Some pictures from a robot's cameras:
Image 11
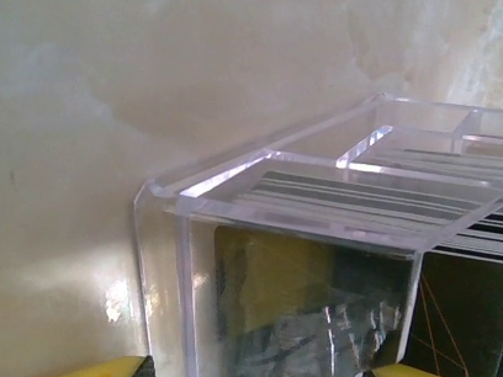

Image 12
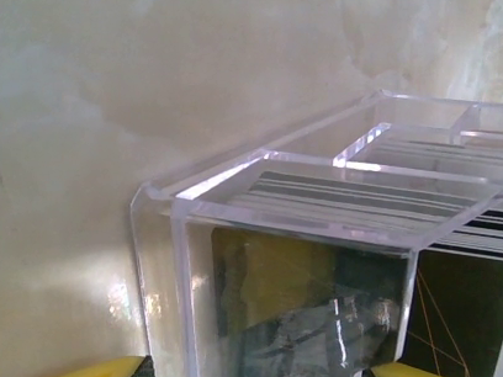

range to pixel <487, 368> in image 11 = 85 millimeters
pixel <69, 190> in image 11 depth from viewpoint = 76 millimeters
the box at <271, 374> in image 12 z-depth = 98 millimeters
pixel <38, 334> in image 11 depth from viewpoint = 78 millimeters
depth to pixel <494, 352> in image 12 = 83 millimeters
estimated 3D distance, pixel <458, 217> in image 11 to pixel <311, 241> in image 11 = 27 millimeters
